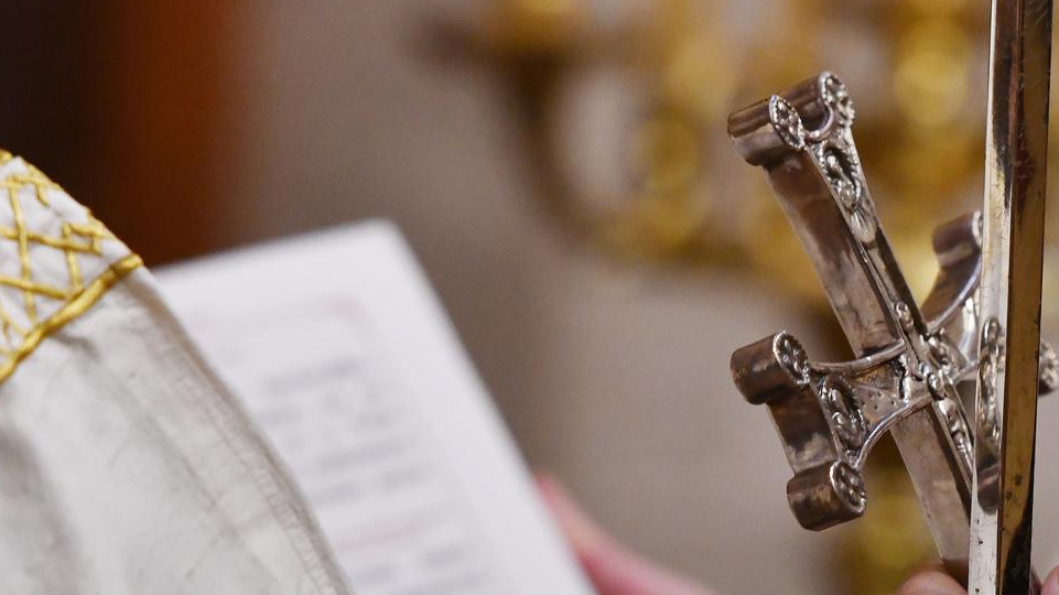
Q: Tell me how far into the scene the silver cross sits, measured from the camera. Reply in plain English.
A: Around 755 mm.
